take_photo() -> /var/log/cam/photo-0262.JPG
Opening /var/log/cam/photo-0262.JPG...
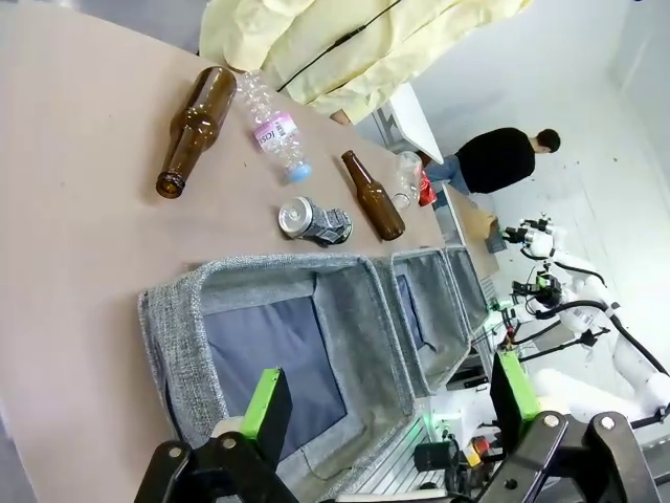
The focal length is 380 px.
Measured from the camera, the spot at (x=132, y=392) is 25 centimeters away.
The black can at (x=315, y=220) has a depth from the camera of 47 centimeters.
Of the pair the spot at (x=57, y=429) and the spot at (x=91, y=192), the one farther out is the spot at (x=91, y=192).
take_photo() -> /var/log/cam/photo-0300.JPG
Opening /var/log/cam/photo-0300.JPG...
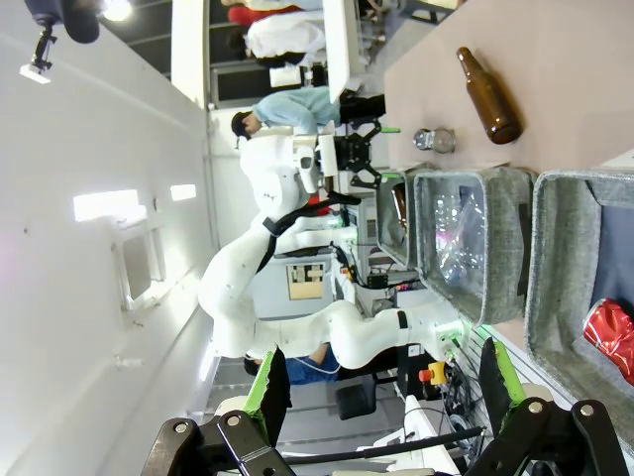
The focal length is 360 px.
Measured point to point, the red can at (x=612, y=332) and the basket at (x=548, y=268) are 12 centimeters apart.
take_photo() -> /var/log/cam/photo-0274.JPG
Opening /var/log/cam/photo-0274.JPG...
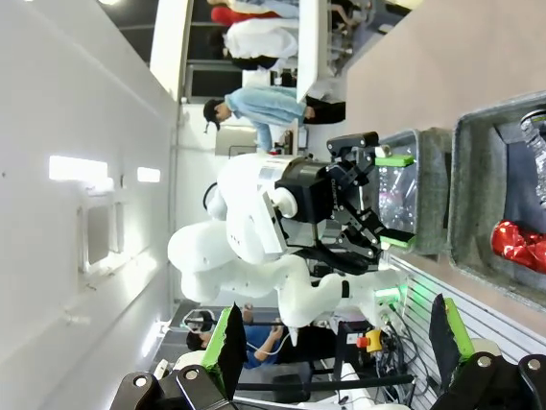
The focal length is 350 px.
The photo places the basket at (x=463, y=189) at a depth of 46 centimeters.
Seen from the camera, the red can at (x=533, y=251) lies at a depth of 32 centimeters.
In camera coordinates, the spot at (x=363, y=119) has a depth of 106 centimeters.
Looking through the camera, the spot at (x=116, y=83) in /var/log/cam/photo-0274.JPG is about 341 centimeters away.
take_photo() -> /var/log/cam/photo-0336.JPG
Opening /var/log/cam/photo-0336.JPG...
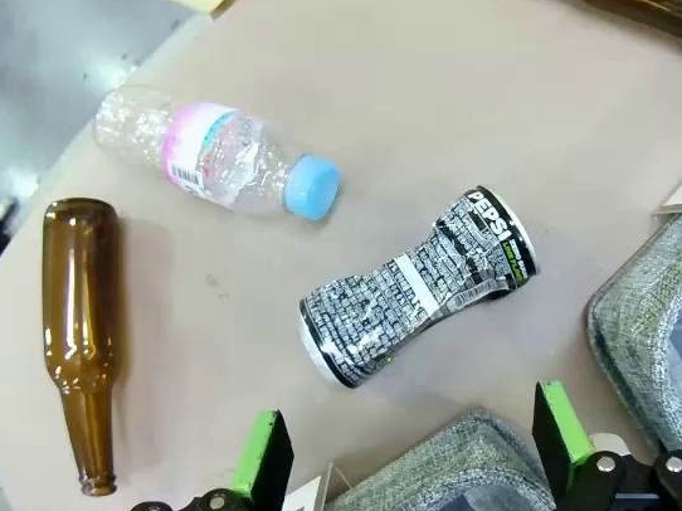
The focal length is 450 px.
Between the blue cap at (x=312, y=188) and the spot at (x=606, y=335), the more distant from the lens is the blue cap at (x=312, y=188).
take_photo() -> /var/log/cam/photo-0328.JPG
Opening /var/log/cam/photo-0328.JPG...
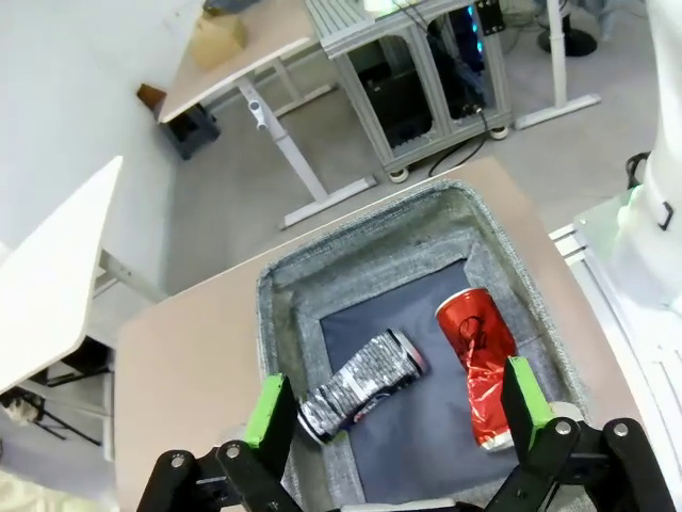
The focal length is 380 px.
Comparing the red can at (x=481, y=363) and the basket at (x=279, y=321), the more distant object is the basket.
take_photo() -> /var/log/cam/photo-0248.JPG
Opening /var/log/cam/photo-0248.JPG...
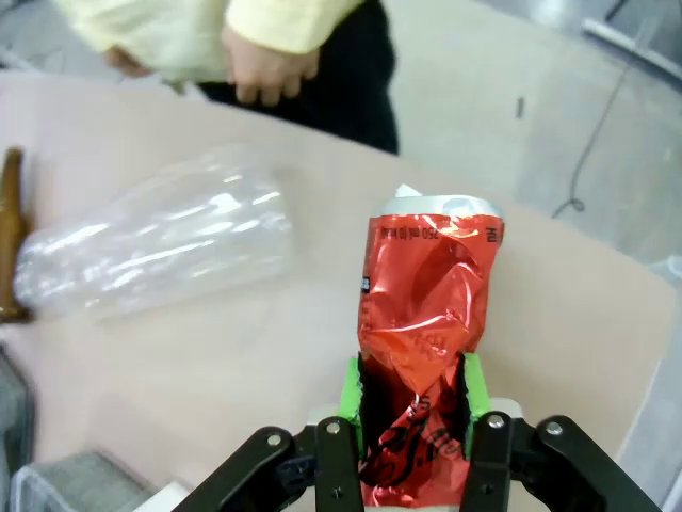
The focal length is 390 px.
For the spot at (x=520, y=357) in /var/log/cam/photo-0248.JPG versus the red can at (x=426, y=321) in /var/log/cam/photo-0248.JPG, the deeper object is the spot at (x=520, y=357) in /var/log/cam/photo-0248.JPG.
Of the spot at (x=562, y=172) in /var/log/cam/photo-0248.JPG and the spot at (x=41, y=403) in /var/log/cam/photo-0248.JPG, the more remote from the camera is the spot at (x=562, y=172) in /var/log/cam/photo-0248.JPG.
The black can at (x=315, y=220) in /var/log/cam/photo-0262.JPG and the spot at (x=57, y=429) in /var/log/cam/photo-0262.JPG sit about 37 centimeters from each other.
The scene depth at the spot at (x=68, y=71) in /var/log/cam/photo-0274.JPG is 233 centimeters.
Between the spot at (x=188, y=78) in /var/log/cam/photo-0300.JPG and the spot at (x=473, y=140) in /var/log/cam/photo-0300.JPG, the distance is 624 centimeters.
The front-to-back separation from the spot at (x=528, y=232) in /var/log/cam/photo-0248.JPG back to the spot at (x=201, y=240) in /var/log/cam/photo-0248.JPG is 4 centimeters.
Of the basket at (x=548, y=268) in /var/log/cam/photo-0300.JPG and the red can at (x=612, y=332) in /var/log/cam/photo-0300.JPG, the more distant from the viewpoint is the basket.
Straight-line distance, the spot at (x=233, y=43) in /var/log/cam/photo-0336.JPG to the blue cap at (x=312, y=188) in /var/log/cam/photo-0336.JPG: 15 centimeters.
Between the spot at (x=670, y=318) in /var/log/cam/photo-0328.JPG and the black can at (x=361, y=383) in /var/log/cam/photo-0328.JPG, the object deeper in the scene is the spot at (x=670, y=318) in /var/log/cam/photo-0328.JPG.
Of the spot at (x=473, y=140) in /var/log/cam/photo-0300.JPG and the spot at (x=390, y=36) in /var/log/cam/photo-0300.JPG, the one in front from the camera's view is the spot at (x=473, y=140) in /var/log/cam/photo-0300.JPG.
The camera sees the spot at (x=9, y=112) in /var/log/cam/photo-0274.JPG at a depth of 162 centimeters.
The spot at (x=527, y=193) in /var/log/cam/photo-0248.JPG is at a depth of 106 centimeters.
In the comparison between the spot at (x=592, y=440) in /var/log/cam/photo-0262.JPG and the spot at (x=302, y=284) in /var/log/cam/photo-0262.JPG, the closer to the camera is the spot at (x=592, y=440) in /var/log/cam/photo-0262.JPG.
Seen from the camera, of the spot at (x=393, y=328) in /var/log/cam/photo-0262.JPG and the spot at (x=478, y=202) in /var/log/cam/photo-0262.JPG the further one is the spot at (x=478, y=202) in /var/log/cam/photo-0262.JPG.
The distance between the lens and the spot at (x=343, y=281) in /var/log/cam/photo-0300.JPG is 301 centimeters.
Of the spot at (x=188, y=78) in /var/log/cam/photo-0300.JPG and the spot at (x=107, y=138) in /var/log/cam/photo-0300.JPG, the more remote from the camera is the spot at (x=188, y=78) in /var/log/cam/photo-0300.JPG.
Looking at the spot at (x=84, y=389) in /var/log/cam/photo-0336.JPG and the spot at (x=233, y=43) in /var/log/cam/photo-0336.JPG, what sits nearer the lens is the spot at (x=84, y=389) in /var/log/cam/photo-0336.JPG.
